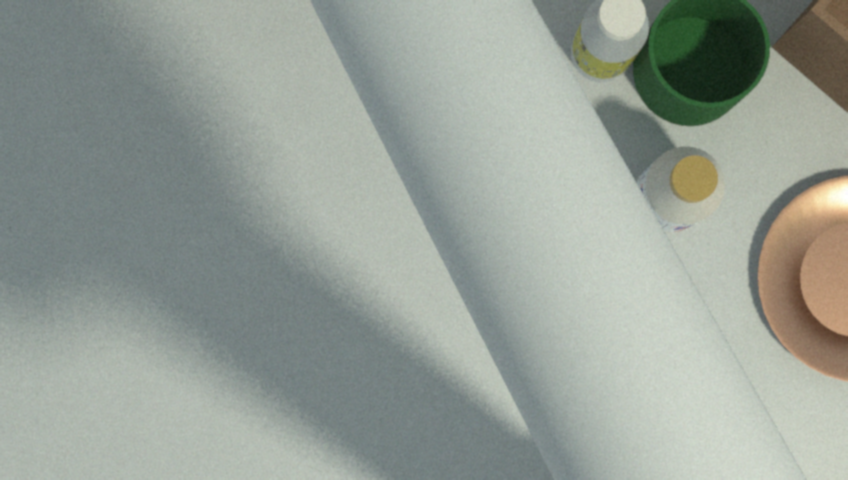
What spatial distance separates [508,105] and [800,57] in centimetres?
63.2

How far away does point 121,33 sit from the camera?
3.874 feet

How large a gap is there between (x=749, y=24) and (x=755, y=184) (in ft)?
0.398

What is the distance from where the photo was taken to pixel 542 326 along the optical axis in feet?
1.802

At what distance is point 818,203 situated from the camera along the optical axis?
1.159 meters

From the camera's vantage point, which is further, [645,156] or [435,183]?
[645,156]

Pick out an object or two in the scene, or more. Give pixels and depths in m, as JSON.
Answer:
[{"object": "bottle", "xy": [682, 187], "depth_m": 1.057}]

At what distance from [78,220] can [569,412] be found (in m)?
0.699

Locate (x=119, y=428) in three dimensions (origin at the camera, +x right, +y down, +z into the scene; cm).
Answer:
(-21.8, 13.5, 115.6)

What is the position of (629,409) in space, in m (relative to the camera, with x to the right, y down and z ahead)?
(0.067, 0.056, 0.530)

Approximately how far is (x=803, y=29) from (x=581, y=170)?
1.920 feet

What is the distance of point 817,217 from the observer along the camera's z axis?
116.0 cm

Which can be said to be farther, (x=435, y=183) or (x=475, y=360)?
(x=475, y=360)

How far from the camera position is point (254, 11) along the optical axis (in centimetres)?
118.3

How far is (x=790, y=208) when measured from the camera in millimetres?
1156

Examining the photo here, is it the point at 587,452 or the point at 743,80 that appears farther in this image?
the point at 743,80

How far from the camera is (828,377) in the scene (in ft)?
3.807

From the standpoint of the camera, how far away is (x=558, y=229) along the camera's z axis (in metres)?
0.555
